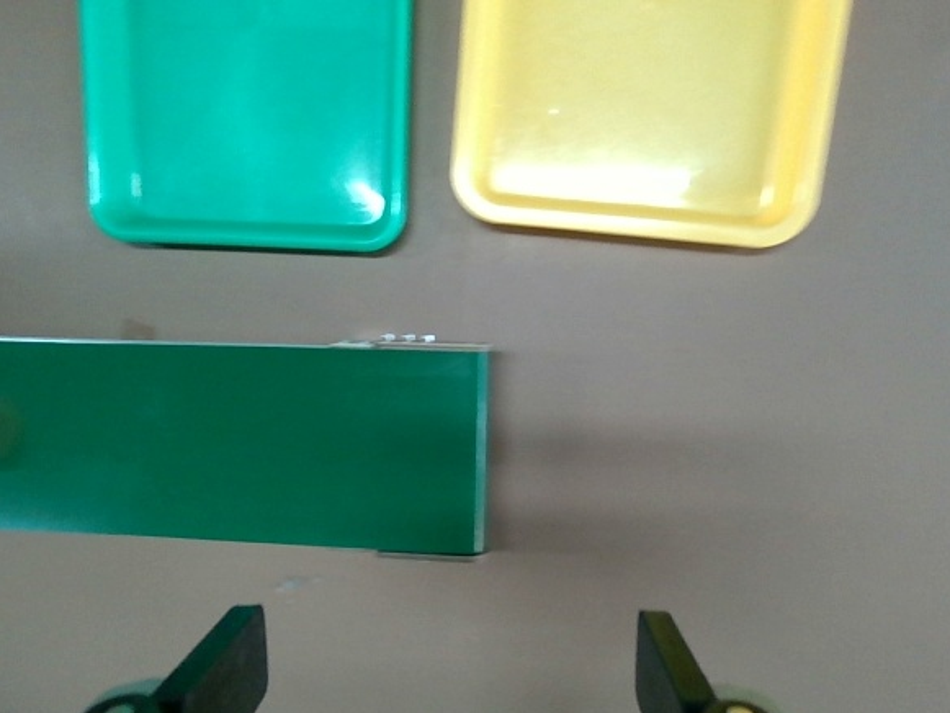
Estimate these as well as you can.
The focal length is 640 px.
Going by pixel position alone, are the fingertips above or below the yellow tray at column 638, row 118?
Below.
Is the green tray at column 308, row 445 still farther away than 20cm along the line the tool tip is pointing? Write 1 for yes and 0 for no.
1
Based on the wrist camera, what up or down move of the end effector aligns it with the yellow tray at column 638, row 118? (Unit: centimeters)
23.2cm up.
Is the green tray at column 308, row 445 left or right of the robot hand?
Left.
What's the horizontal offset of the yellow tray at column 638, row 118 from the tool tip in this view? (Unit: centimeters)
11.9cm to the right.
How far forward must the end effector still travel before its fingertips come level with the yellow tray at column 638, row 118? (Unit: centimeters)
About 34.2cm.
